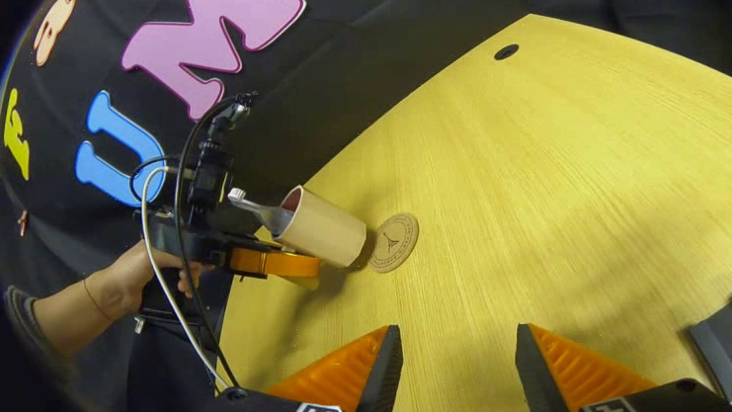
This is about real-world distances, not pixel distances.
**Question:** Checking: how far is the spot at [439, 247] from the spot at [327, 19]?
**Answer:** About 54.0 centimeters apart.

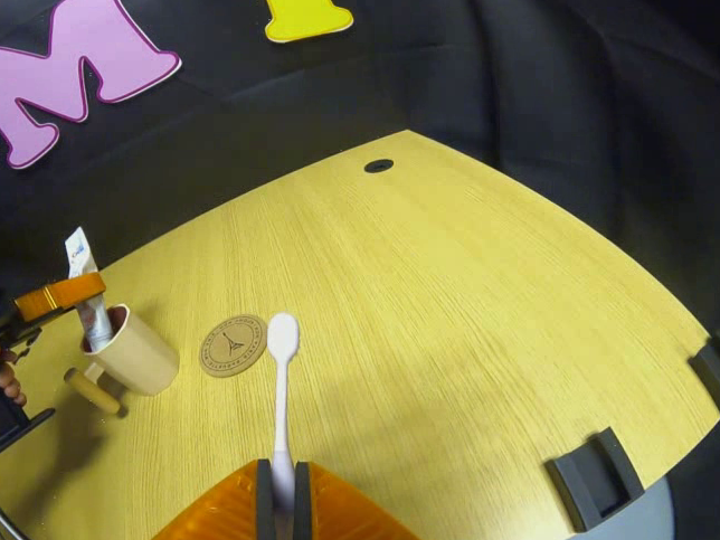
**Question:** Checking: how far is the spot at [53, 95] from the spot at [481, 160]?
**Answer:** About 84.5 centimeters apart.

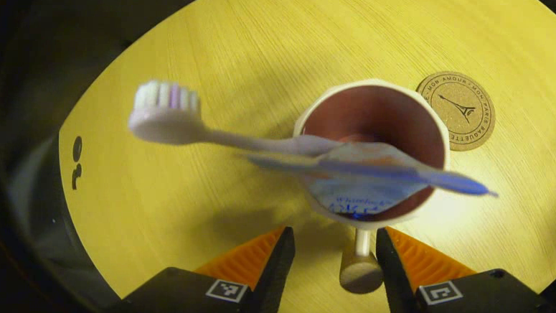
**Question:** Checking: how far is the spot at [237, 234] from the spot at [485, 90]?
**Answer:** About 32.1 centimeters apart.

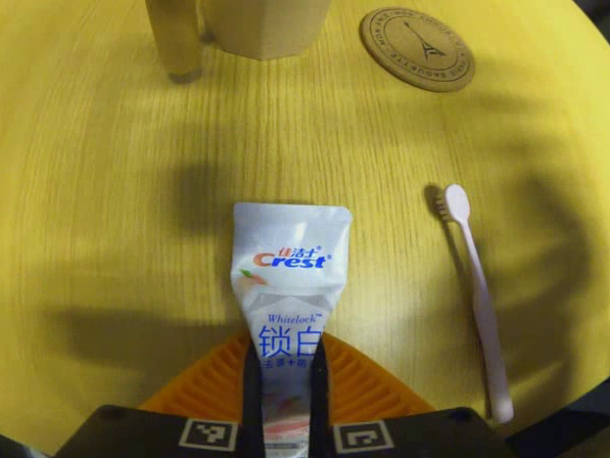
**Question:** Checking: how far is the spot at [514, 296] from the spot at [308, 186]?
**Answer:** About 15.0 centimeters apart.

